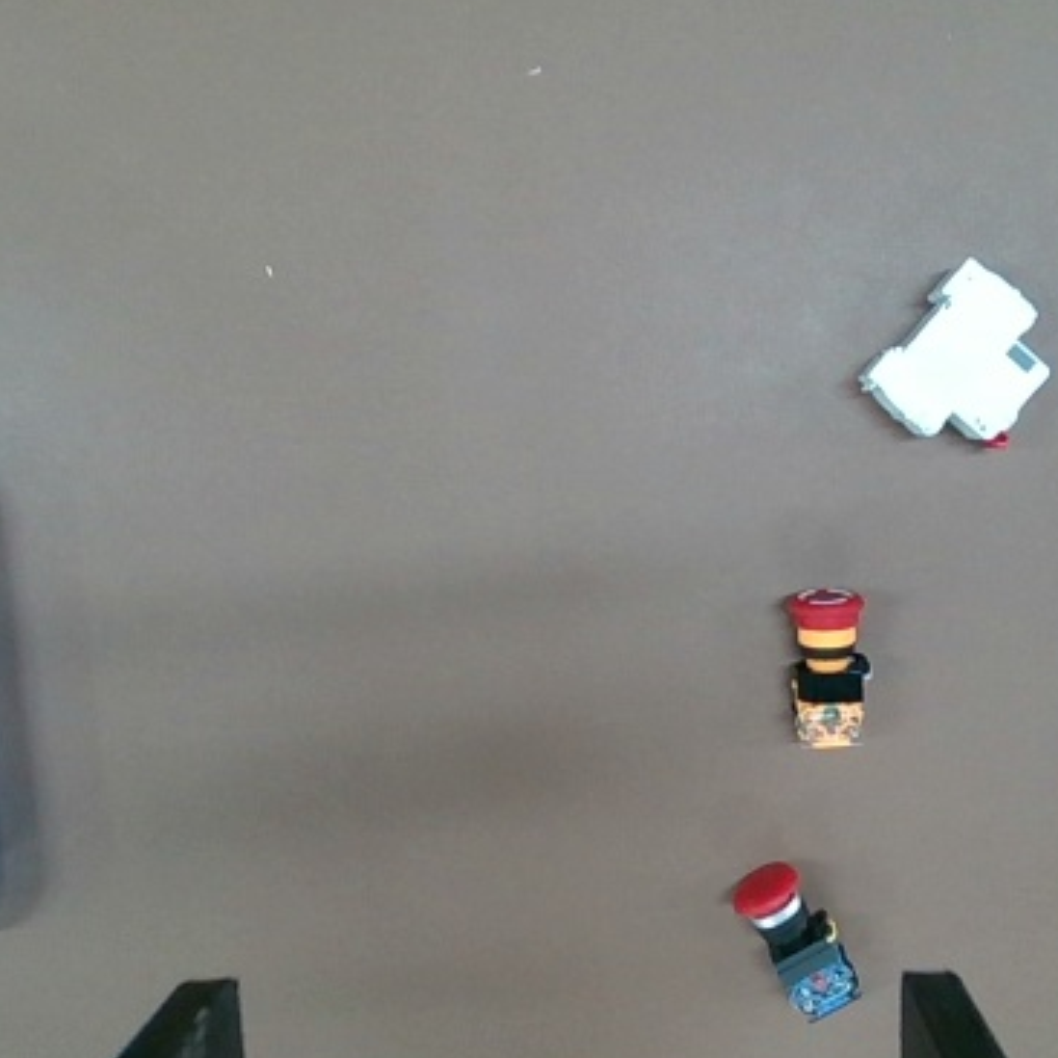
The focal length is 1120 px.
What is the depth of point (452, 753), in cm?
60.3
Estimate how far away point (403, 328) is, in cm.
57.1
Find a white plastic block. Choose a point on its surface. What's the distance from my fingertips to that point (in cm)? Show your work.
Where the fingertips would meet: at (571, 995), depth ≈ 16.4 cm
White plastic block: at (964, 374), depth ≈ 53.4 cm
Forward = object depth - fingertip depth = 53.4 - 16.4 = 37.0 cm
Right of the fingertips ≈ 16.3 cm
Down from the fingertips ≈ -16.2 cm
Total distance = sqrt(forward^2 + right^2 + down^2) = sqrt(37.0^2 + 16.3^2 + (-16.2)^2) = 43.6 cm
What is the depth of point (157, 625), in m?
0.598
